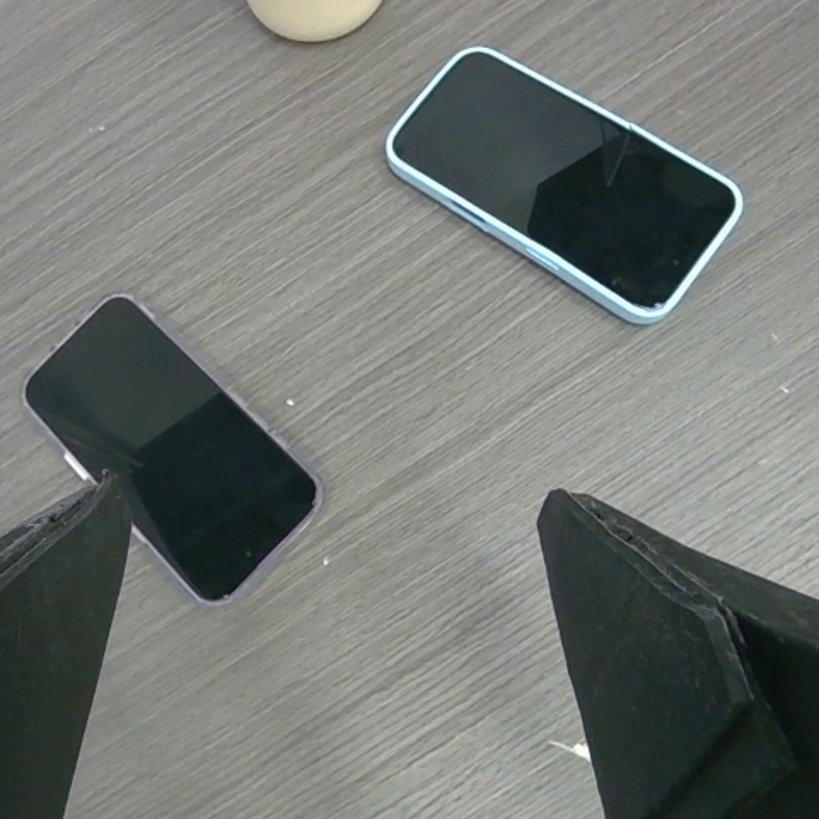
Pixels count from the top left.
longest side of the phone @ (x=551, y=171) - 0.151 m
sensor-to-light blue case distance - 0.310 m
